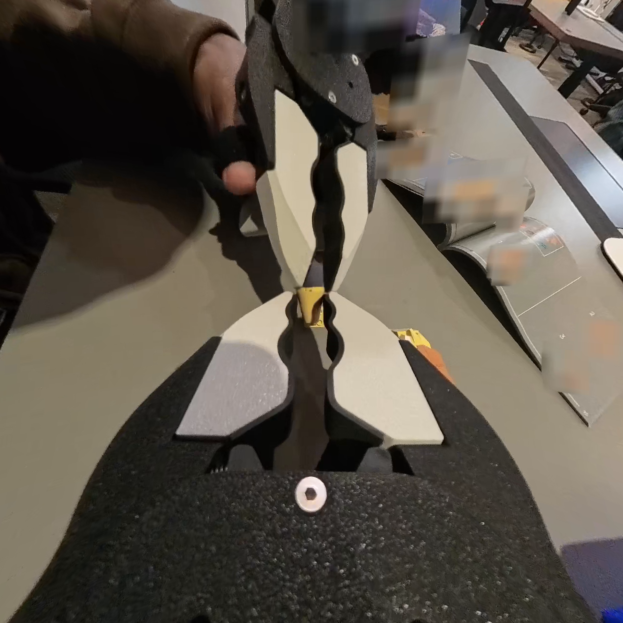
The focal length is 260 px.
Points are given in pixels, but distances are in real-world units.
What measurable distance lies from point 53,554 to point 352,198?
232 mm

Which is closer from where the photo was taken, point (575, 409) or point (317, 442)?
point (317, 442)

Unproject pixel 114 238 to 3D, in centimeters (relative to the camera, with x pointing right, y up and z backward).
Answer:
(-15.0, 5.6, -19.9)

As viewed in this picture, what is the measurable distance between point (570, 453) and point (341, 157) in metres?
0.264

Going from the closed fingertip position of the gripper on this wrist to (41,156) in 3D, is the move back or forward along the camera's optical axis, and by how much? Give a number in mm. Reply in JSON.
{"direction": "forward", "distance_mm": 82}

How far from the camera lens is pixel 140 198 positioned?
0.724 feet

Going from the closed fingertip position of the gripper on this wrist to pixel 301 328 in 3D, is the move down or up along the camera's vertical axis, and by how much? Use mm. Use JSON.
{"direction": "down", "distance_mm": 21}

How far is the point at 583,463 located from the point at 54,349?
0.367m

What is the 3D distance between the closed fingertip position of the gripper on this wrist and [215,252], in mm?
109

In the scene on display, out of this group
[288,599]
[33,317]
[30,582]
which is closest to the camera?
[288,599]

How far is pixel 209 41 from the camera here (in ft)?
0.581

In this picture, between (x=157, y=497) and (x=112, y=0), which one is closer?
(x=157, y=497)

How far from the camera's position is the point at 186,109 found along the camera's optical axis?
19.4 cm

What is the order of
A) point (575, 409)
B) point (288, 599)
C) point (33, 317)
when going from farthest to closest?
point (575, 409), point (33, 317), point (288, 599)

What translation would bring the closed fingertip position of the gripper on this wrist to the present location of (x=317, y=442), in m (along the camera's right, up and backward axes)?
(0.004, -0.090, -0.019)

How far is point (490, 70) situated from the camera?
519mm

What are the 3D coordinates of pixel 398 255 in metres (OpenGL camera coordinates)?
(0.083, 0.054, -0.249)

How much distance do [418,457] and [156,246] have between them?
221 mm

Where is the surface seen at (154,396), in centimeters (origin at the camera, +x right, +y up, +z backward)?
(-4.3, -2.3, -7.2)

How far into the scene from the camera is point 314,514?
4.7cm

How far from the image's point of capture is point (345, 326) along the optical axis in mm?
102

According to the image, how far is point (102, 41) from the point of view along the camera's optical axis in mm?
170

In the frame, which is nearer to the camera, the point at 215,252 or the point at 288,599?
the point at 288,599

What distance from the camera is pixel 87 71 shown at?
0.180 m

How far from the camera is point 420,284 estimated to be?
0.781 ft

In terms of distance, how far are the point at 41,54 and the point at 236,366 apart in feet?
0.882

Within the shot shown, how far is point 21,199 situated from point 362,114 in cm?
24.2
